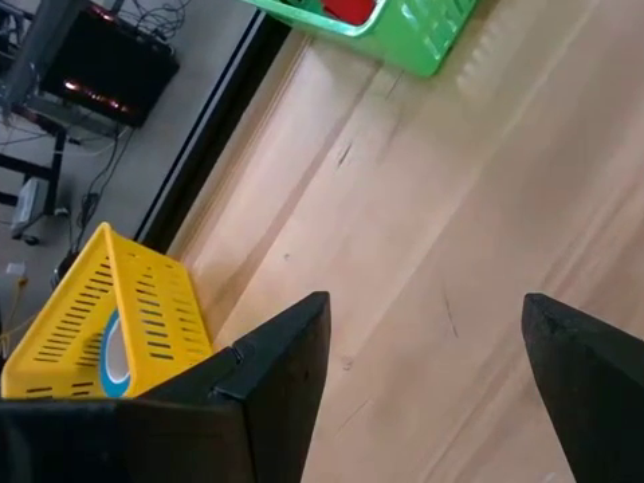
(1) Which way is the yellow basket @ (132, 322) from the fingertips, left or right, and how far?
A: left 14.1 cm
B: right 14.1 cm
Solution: A
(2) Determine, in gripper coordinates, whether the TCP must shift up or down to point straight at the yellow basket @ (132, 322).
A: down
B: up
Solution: A
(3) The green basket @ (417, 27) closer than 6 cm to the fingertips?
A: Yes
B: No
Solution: B
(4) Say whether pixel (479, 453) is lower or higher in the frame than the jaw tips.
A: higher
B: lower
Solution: B
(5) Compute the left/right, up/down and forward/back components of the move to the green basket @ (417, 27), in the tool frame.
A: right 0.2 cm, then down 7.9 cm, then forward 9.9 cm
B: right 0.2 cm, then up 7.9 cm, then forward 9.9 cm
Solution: B
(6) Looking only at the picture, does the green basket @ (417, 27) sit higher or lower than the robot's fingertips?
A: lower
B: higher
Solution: B
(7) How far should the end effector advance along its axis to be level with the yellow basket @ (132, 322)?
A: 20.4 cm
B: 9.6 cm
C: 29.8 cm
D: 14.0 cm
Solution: B
